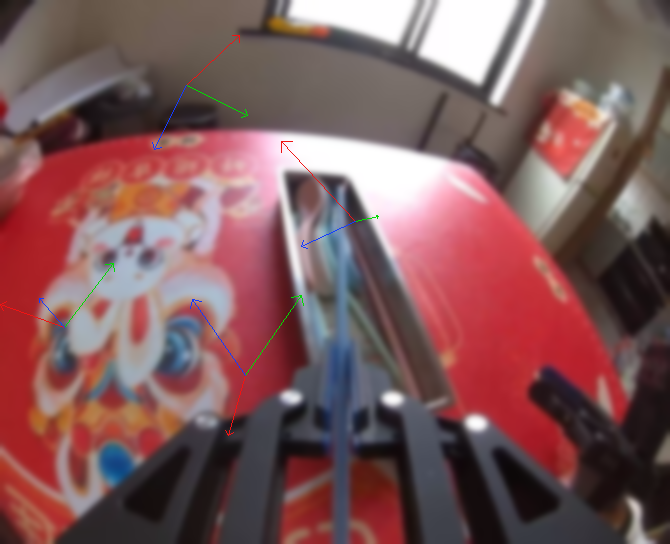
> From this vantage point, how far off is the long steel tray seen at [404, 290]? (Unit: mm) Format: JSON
{"estimate_mm": 227}
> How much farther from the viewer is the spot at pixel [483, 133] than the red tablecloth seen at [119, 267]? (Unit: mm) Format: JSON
{"estimate_mm": 1179}
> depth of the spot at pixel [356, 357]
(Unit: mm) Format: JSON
{"estimate_mm": 106}
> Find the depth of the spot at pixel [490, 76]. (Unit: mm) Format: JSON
{"estimate_mm": 1203}
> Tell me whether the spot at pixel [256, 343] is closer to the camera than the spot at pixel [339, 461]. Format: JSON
{"estimate": false}
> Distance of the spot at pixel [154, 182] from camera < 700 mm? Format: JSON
{"estimate": true}
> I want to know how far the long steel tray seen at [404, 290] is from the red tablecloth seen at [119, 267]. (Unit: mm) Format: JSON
{"estimate_mm": 269}
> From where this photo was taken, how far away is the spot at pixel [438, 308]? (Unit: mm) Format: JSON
{"estimate_mm": 277}
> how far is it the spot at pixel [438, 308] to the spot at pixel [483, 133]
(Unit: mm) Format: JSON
{"estimate_mm": 1653}
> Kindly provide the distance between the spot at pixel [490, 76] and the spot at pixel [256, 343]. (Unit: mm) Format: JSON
{"estimate_mm": 1945}
